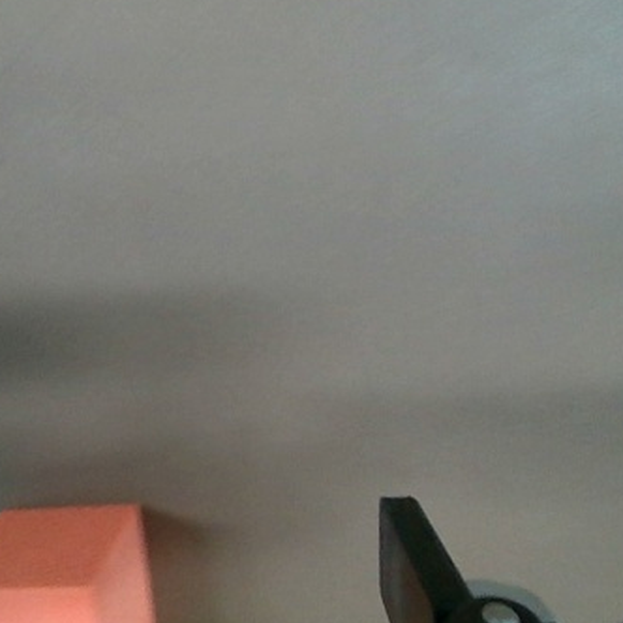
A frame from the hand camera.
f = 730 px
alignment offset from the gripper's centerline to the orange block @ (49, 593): 4.1 cm left, then 5.7 cm down
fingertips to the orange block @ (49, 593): 9.2 cm
